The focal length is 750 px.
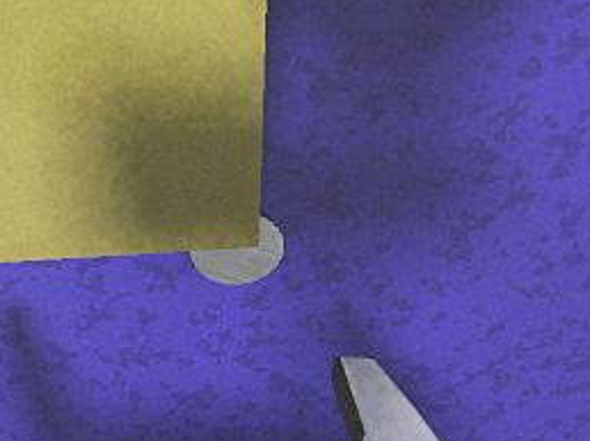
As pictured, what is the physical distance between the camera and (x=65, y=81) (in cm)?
10.8

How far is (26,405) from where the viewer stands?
0.224 m

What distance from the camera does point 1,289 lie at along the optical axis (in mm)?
194

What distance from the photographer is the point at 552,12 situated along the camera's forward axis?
0.176 m

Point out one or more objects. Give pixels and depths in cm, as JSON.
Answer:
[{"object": "coin", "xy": [243, 261], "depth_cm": 20.1}]
